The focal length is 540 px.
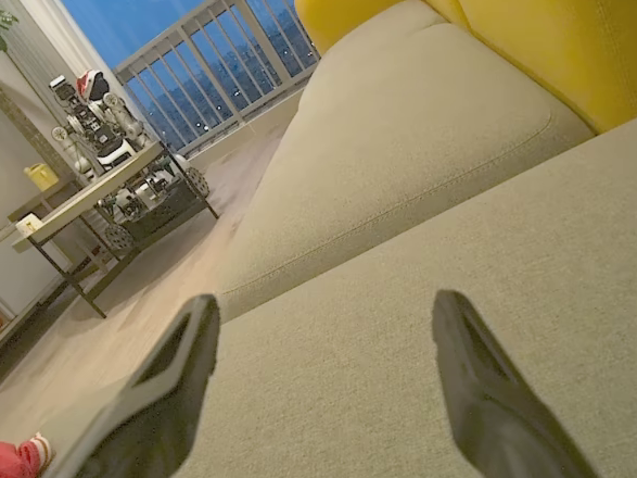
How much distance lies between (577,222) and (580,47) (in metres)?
0.28

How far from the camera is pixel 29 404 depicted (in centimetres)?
187.3

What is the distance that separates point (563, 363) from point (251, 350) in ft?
0.87

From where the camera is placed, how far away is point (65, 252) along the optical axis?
2788 mm

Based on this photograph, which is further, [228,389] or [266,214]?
[266,214]

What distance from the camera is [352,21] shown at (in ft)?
7.95

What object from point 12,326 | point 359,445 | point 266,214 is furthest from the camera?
point 12,326

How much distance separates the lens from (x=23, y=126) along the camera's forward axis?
3037 mm

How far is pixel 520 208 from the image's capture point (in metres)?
0.40

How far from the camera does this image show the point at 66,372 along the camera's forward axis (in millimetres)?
1926

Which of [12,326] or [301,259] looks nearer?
[301,259]

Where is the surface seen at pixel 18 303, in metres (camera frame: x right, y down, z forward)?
(-1.346, 0.290, 2.426)

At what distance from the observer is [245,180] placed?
2.73 meters

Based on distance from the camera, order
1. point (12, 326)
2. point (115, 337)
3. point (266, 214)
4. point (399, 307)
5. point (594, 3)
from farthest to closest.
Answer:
point (12, 326) → point (115, 337) → point (266, 214) → point (594, 3) → point (399, 307)

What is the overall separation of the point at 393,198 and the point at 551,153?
0.19 m

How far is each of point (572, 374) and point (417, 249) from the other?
19.7 centimetres

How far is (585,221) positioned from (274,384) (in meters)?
0.24

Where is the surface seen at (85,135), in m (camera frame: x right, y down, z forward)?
(-1.166, -0.521, 2.674)

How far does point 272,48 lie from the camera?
3391 mm

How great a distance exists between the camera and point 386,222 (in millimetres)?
669

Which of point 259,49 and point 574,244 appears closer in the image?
point 574,244

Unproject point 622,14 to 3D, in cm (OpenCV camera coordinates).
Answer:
(27.9, -20.6, 48.2)

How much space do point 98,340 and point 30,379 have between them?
344 millimetres
